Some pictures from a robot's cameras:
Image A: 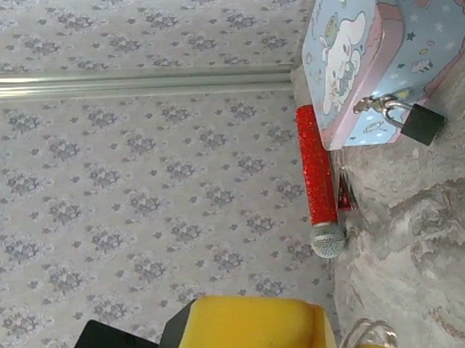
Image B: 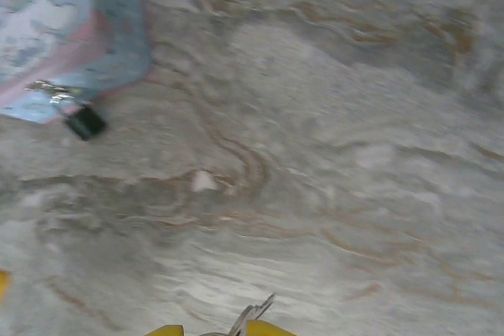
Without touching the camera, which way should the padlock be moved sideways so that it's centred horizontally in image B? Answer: right
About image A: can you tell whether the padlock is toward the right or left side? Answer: right
